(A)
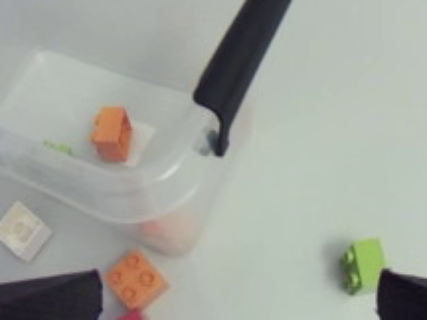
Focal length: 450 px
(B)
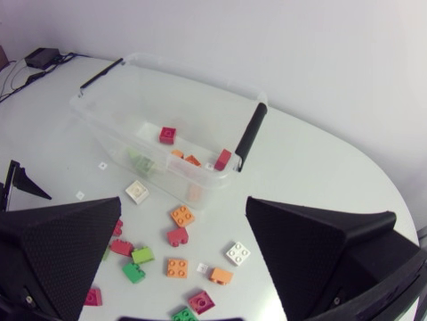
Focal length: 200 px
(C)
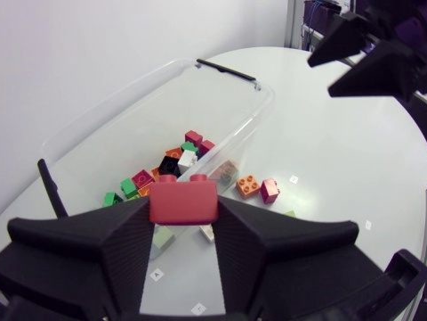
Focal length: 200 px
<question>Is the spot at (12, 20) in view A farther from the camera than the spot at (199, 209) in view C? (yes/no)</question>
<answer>yes</answer>
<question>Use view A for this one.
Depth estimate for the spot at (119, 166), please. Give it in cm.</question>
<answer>approximately 35.3 centimeters</answer>
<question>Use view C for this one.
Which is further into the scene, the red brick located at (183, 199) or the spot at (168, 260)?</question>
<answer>the spot at (168, 260)</answer>
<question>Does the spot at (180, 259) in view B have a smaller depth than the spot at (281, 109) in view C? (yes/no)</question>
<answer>yes</answer>
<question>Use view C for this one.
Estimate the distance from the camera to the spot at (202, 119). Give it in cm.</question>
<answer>approximately 37.5 centimeters</answer>
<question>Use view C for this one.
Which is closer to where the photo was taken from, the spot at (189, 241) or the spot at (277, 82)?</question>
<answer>the spot at (189, 241)</answer>
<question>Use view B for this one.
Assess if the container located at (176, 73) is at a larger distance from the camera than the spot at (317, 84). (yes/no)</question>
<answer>no</answer>
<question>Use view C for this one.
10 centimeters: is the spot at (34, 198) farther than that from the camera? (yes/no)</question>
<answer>yes</answer>
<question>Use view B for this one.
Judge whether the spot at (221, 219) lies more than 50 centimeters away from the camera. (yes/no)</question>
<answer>no</answer>
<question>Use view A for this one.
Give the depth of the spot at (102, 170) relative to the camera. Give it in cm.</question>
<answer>approximately 15.1 centimeters</answer>
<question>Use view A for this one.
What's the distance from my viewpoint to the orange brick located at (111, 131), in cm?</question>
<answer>approximately 33.2 centimeters</answer>
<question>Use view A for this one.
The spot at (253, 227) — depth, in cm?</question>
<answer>approximately 32.1 centimeters</answer>
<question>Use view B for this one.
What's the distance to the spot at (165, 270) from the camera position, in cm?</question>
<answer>approximately 30.1 centimeters</answer>
